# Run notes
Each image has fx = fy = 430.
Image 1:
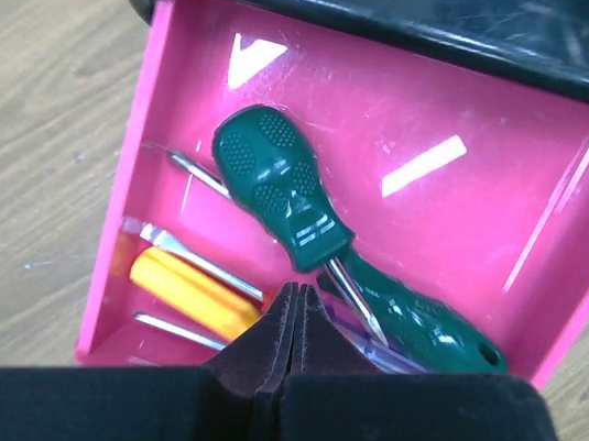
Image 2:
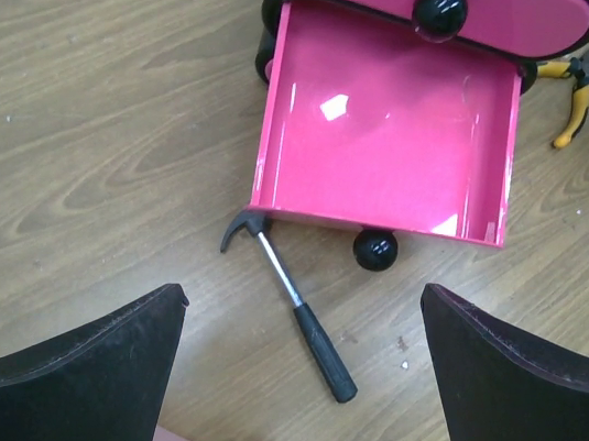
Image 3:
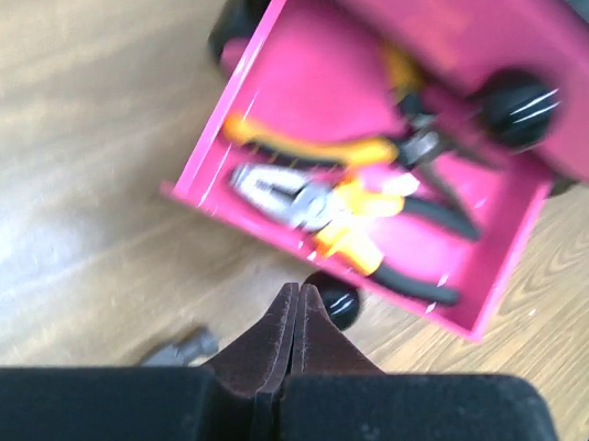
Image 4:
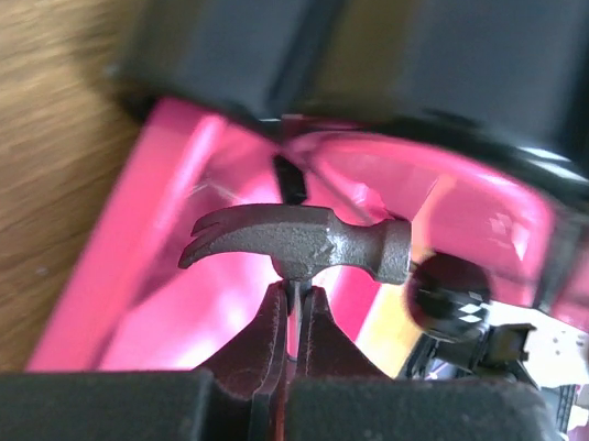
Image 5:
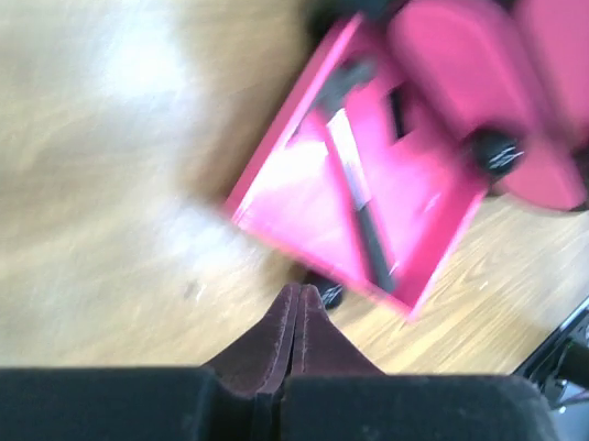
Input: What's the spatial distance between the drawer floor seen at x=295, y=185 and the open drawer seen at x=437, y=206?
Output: 128 mm
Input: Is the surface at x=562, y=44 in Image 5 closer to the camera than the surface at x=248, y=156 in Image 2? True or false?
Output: true
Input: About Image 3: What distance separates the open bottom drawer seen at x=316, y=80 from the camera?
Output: 211 mm
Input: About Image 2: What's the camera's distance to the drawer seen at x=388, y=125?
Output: 318 mm
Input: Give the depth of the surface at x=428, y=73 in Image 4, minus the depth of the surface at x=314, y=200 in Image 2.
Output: -240 mm
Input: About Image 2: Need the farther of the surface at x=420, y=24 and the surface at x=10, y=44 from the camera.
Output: the surface at x=10, y=44
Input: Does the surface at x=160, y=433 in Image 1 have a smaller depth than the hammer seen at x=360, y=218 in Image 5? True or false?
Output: true
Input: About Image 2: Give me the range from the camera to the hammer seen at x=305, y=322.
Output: 326 mm
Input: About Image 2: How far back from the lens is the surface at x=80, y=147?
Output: 344 mm
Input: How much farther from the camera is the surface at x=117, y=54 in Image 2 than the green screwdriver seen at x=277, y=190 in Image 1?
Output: 215 mm
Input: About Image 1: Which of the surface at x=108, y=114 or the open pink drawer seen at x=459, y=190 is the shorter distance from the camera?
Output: the open pink drawer seen at x=459, y=190
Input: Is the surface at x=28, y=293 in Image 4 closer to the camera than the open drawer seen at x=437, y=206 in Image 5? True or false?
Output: true
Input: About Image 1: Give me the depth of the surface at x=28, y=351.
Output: 299 mm
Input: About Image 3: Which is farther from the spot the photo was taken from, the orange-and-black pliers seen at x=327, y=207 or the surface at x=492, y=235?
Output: the surface at x=492, y=235
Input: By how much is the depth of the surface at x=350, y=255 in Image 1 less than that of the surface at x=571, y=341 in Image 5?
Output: 424 mm
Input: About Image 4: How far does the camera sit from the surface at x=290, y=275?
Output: 116 mm
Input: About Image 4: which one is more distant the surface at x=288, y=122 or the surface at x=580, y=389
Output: the surface at x=580, y=389
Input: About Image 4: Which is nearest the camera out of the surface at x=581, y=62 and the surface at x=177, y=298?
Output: the surface at x=581, y=62
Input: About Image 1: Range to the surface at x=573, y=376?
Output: 285 mm
